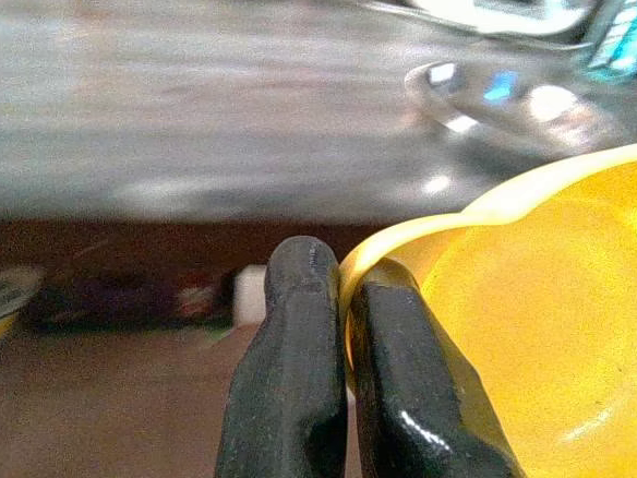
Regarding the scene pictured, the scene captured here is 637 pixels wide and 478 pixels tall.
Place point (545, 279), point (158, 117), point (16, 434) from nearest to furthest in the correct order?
point (545, 279)
point (158, 117)
point (16, 434)

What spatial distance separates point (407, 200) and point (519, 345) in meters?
0.140

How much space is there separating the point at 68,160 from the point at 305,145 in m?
0.140

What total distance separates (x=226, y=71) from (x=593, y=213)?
31.8 centimetres

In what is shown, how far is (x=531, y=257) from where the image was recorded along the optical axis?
0.439 ft

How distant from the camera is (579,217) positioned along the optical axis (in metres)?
0.130

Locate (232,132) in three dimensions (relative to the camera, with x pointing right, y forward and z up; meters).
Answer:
(-0.056, 0.290, 0.070)

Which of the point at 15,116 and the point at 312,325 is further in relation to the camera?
the point at 15,116

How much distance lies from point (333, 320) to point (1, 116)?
0.908ft

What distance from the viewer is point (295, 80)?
383 millimetres

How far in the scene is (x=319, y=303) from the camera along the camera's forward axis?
0.238ft

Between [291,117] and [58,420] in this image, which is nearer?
[291,117]

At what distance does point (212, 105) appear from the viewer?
1.036 feet

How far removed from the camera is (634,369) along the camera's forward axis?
0.142 metres

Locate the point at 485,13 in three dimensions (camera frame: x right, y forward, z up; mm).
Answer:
(230, 611, 310)

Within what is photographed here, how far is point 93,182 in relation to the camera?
0.741 ft

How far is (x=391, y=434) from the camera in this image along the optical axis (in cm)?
5.8

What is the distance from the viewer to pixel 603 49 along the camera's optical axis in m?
0.538

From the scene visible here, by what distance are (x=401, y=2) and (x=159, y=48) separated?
0.396 meters

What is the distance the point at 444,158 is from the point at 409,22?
0.412 meters

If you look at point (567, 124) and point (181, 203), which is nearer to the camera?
point (181, 203)

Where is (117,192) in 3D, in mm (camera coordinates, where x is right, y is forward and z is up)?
(-102, 224, 24)

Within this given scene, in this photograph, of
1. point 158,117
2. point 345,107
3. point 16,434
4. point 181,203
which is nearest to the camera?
point 181,203
